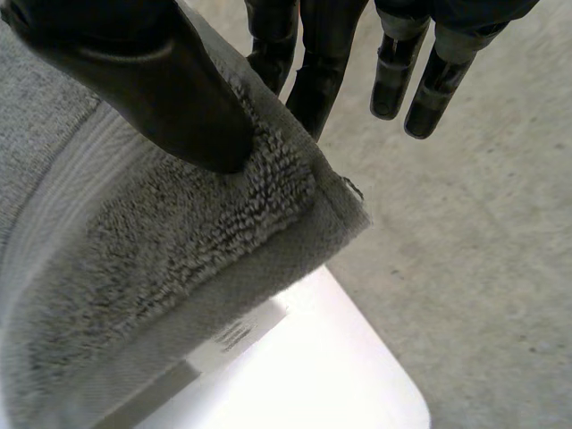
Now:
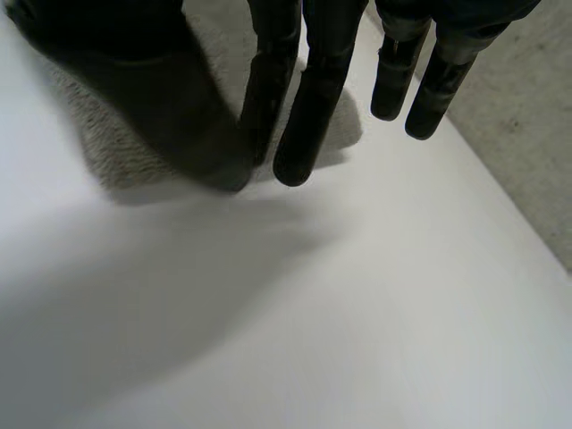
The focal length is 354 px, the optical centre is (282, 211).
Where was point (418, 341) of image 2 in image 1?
[178, 409]
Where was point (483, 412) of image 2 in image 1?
out of view
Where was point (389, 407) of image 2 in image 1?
out of view
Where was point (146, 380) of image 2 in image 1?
out of view
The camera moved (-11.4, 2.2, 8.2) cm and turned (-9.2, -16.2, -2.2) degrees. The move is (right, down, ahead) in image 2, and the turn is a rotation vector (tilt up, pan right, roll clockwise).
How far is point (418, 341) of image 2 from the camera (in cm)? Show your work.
Match in image 1: (178, 409)
Lens distortion: small
Corrected for the turn = (178, 409) rotated by (9.2, 16.2, 2.2) degrees = (279, 332)
Shift in x = 279 - 418 = -139 px
Pixels from centre = 279 - 282 = -3 px
Depth = (focal length · move right - pixels from centre · move ahead) / shift = (354 · (-11.4) - (-3) · 8.2) / (-139) = (-4035.6 - (-24.6)) / (-139) = -4011 / (-139) = 28.9 cm
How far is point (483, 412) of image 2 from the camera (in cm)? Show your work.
Match in image 1: out of view, so can't triangulate
Depth ≈ 29.0 cm
